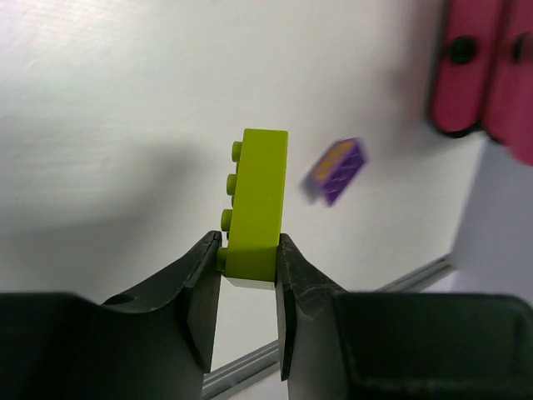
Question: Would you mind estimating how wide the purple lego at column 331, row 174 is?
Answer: 3.6 centimeters

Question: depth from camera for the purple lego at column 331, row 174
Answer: 29.6 centimeters

